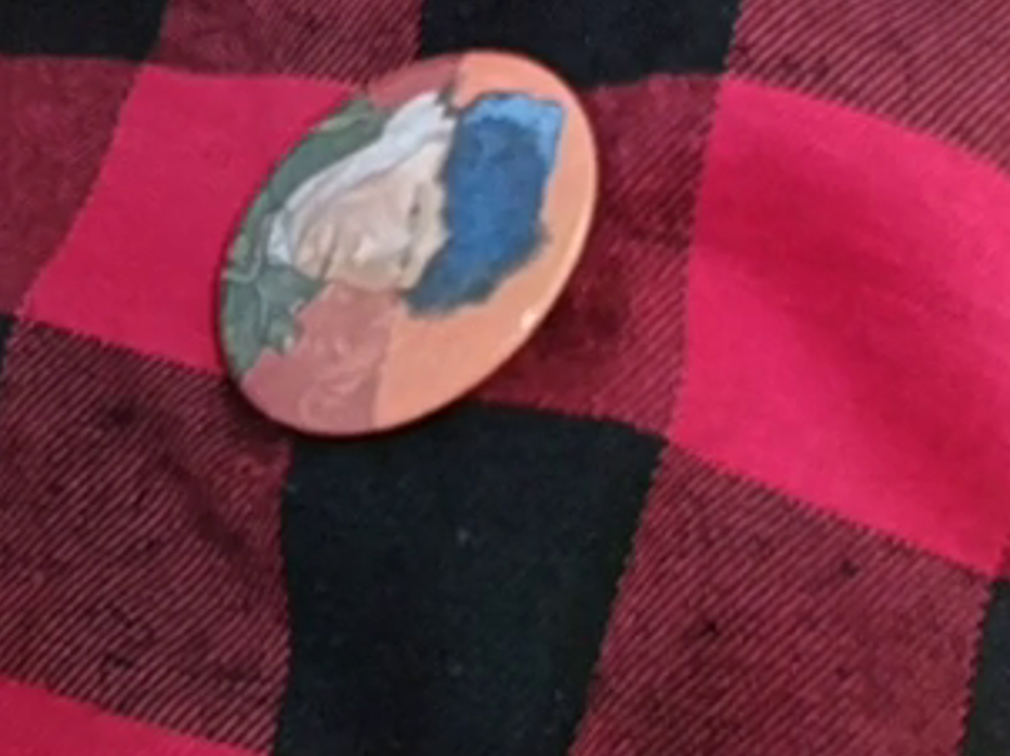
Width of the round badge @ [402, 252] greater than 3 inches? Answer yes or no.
no
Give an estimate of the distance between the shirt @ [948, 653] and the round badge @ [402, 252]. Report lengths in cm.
~6.3 centimetres
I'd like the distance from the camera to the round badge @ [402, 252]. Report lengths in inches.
~4.3 inches
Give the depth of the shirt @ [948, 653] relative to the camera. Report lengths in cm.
~9.5 centimetres
